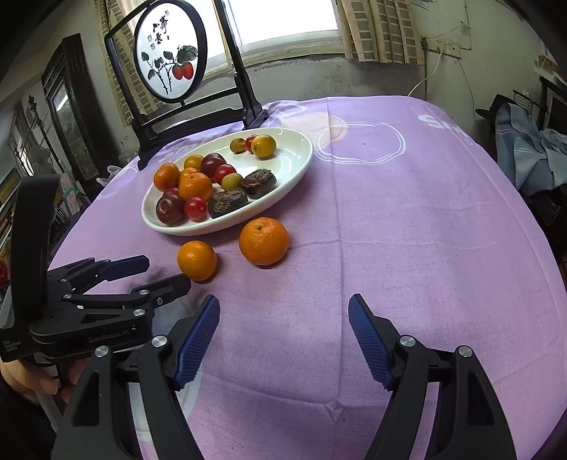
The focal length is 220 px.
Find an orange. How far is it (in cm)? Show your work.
Position in the image: (262, 240)
Edge pixels: (246, 259), (281, 223)
Size in pixels = sqrt((281 - 246)^2 + (259 - 223)^2) = 50 px
Real size ≈ 4.3 cm
Depth = focal length * real size / size in pixels = 220 * 4.3 / 50 = 18.9 cm
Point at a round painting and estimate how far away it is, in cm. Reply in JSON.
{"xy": [168, 80], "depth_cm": 36.9}
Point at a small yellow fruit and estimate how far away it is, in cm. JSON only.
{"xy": [264, 144], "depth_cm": 29.9}
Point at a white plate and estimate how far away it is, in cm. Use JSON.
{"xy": [290, 162], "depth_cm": 28.8}
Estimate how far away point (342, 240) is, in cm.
19.3
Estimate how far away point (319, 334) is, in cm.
14.3
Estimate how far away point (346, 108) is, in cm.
39.3
